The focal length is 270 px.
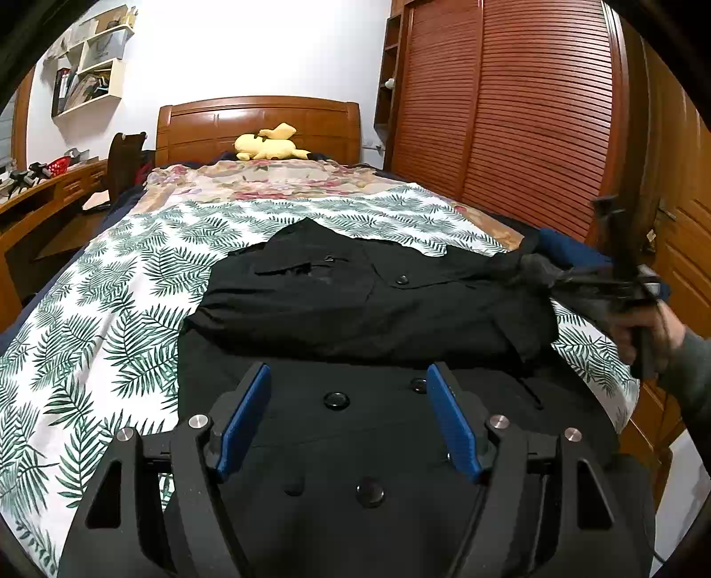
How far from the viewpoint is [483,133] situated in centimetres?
88.5

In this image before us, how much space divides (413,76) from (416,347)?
1653 mm

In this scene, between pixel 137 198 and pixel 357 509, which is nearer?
pixel 357 509

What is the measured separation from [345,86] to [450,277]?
1.875 metres

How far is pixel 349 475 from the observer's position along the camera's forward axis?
17.6 cm

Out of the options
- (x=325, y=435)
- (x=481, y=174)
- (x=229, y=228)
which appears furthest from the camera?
(x=481, y=174)

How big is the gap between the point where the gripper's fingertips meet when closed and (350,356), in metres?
0.158

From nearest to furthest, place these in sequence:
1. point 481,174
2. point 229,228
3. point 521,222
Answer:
point 229,228, point 521,222, point 481,174

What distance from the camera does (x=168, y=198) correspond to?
2.768ft

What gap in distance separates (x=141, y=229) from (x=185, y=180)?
0.688m

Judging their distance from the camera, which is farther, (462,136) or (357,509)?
(462,136)

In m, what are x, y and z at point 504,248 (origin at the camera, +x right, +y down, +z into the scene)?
(0.413, -0.136, 0.642)

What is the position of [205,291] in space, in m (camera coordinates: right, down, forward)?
(-0.199, -0.012, 0.348)

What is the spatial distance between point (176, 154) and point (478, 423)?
1.985 metres

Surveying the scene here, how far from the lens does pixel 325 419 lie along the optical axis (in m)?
0.221

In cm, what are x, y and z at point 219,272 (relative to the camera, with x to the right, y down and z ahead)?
(-20.7, -4.4, 40.6)

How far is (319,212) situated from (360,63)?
65.93 inches

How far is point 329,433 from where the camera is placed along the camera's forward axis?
210 mm

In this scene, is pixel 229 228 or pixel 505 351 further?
pixel 229 228

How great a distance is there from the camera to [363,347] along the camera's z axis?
0.297 metres

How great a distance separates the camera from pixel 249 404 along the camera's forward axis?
8.5 cm

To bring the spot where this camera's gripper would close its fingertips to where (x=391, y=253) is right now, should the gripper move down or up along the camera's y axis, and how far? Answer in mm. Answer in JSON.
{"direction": "up", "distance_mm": 123}

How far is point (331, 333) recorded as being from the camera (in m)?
0.309

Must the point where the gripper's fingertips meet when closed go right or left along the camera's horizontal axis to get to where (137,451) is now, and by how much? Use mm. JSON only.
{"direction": "left", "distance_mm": 63}

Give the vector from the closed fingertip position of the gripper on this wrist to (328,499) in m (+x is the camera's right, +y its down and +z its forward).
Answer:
(-0.014, 0.106, 0.027)

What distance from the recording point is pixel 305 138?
1.599 metres

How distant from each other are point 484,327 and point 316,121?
1.826 metres
